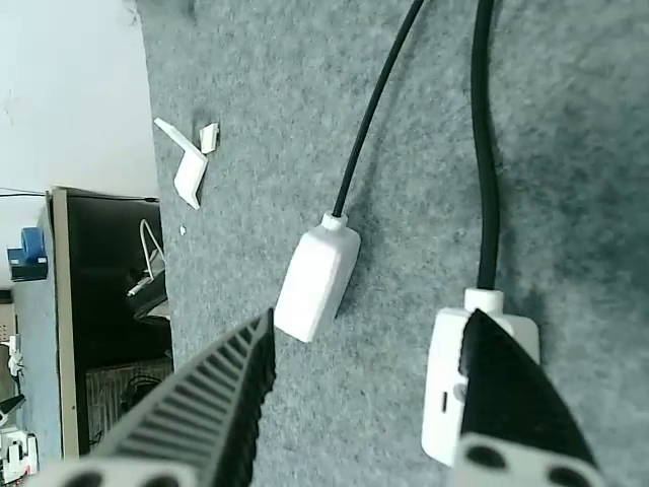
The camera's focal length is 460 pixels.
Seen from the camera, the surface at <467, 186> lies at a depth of 164 millimeters.
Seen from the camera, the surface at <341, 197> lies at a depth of 204 millimeters.
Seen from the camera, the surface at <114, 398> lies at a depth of 1710 millimeters.
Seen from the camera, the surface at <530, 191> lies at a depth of 146 millimeters.
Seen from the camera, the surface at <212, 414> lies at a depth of 88 millimeters.
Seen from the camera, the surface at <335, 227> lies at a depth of 200 millimeters.
